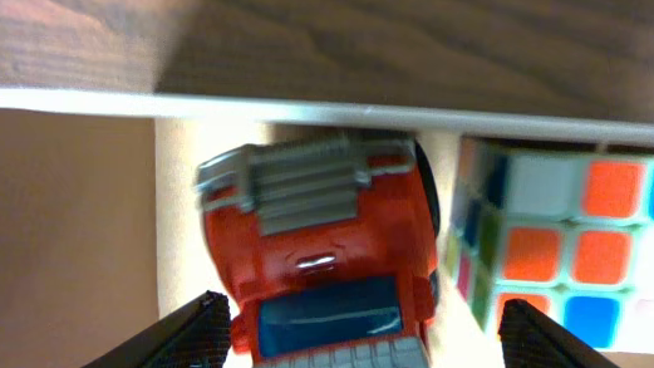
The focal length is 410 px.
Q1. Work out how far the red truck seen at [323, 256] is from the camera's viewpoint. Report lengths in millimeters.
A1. Looks like 96 millimetres.

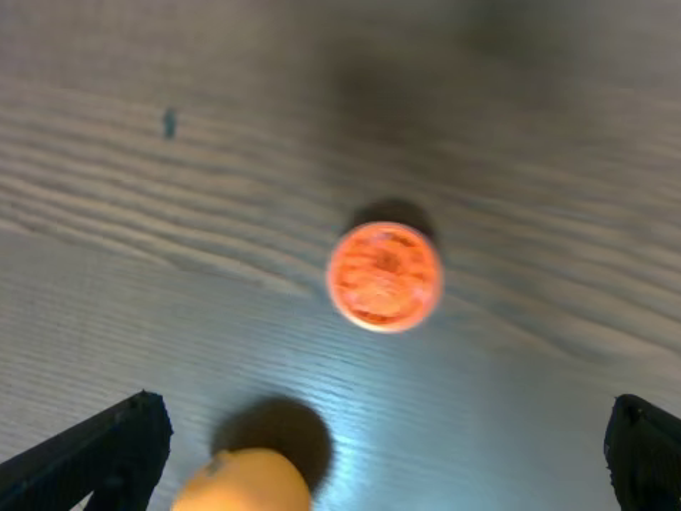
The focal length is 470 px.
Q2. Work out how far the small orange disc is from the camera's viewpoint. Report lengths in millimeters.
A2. Looks like 218 millimetres.

